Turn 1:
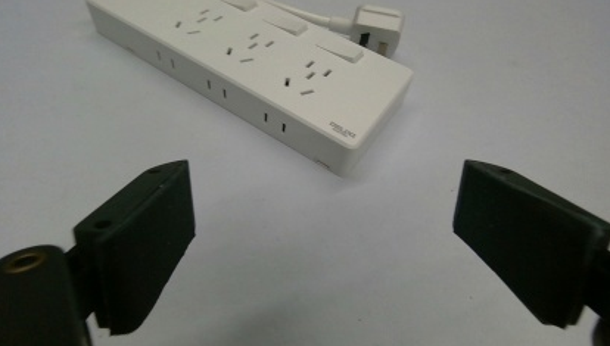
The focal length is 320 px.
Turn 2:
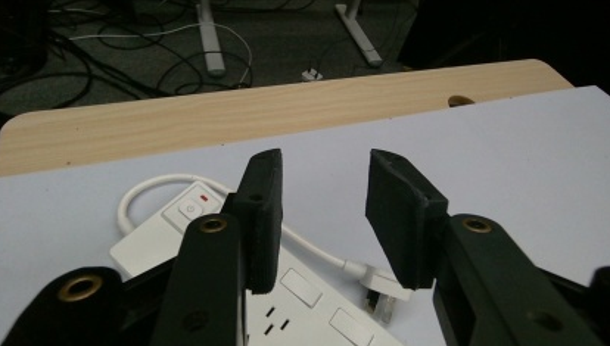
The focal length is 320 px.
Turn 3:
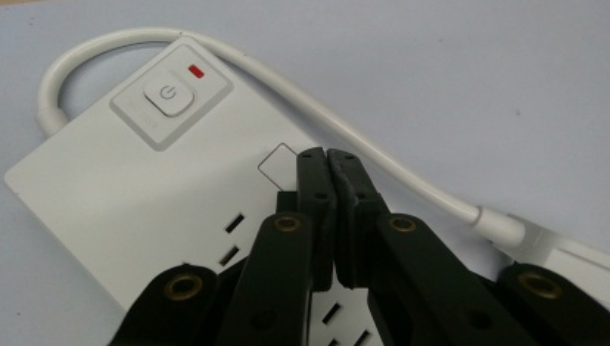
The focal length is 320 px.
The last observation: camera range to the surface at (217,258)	10.6 cm
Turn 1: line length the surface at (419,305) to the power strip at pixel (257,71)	15.1 cm
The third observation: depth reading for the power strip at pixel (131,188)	11.0 cm
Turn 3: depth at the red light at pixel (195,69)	12.3 cm
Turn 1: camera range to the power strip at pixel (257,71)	18.9 cm
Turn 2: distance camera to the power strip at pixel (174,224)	23.8 cm
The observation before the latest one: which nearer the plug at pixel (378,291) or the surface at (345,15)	The plug at pixel (378,291)
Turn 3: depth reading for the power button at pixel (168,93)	11.8 cm
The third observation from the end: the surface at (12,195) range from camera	15.3 cm
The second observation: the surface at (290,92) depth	41.4 cm
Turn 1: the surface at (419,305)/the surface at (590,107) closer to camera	The surface at (419,305)
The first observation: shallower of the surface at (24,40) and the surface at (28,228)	The surface at (28,228)
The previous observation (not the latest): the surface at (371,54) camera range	148.9 cm
